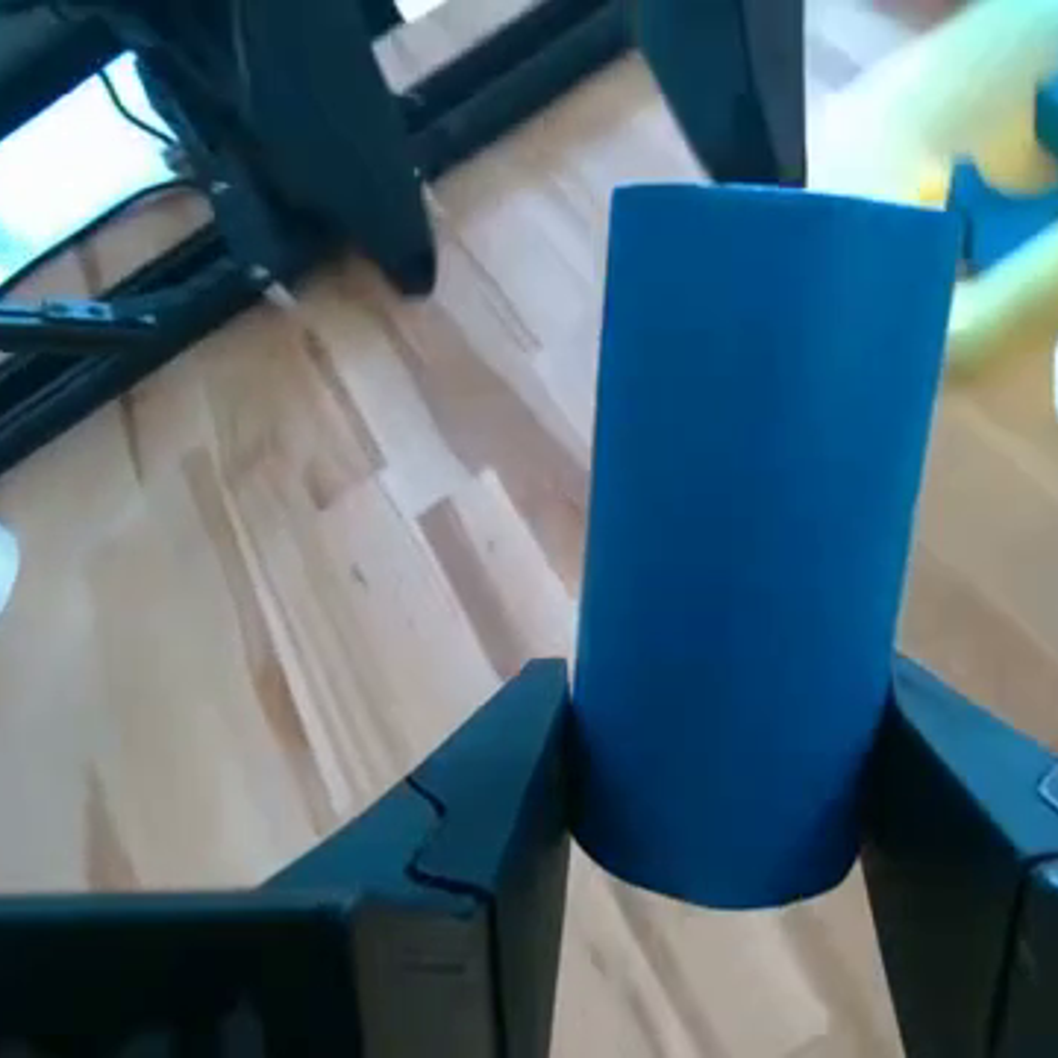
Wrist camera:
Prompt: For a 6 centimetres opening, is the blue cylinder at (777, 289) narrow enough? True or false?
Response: true

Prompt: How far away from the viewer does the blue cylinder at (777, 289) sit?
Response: about 8 centimetres

